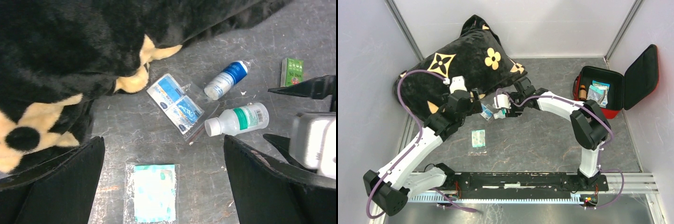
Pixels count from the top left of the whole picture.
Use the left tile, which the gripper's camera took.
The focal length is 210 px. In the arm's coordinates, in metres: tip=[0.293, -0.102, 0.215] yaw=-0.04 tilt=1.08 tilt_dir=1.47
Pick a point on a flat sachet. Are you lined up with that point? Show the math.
Flat sachet: at (154, 193)
Spot straight below the gripper: (149, 149)
Offset right in the image ~ 0.007 m
Offset up in the image ~ -0.071 m
Image right, in the arm's axes = (cos(yaw), sin(yaw)) = (cos(-0.04), sin(-0.04)) = (0.999, -0.040)
Image up, in the arm's axes = (-sin(yaw), cos(yaw)) = (0.040, 0.999)
Move = offset right * image right + offset up * image up = 0.007 * (0.999, -0.040) + (-0.071) * (0.040, 0.999) = (0.004, -0.071) m
New position = tip + move = (0.293, -0.102) + (0.004, -0.071) = (0.297, -0.173) m
Distance to move = sqrt(0.004**2 + (-0.071)**2) = 0.071 m
Lined up (within 0.02 m)? 0.071 >= 0.02, so no
